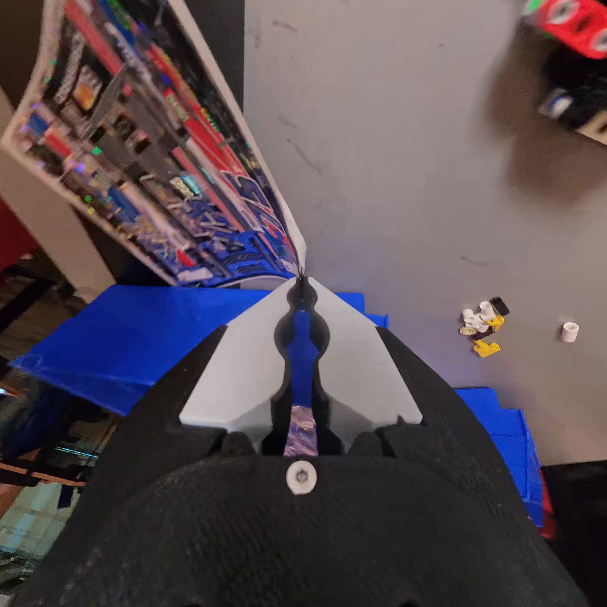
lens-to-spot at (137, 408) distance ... 3 inches
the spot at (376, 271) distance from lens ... 8 inches
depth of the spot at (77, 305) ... 60 inches
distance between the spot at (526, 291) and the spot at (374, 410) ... 7 inches
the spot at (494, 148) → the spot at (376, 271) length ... 4 inches
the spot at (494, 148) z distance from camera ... 5 inches
